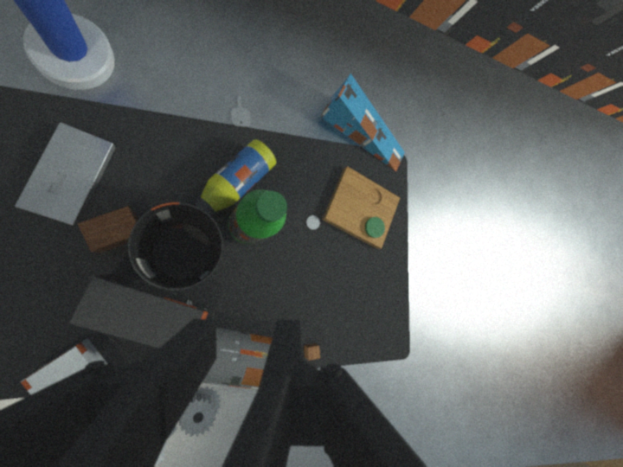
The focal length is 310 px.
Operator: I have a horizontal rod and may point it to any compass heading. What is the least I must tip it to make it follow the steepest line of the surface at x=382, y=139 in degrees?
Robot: 23 degrees
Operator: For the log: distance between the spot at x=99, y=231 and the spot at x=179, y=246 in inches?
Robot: 4 inches
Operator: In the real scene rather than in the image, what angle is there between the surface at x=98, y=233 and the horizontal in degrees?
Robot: 0 degrees
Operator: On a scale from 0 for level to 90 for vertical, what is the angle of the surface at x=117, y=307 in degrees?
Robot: 0 degrees
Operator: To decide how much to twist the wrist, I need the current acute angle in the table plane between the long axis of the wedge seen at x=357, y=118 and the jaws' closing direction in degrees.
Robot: 27 degrees
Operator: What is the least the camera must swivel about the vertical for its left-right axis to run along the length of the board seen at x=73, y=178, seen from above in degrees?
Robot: 71 degrees
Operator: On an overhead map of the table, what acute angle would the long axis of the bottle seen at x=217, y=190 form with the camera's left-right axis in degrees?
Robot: 47 degrees
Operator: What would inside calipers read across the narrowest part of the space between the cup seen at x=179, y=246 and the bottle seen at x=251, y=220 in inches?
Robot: 1 inch
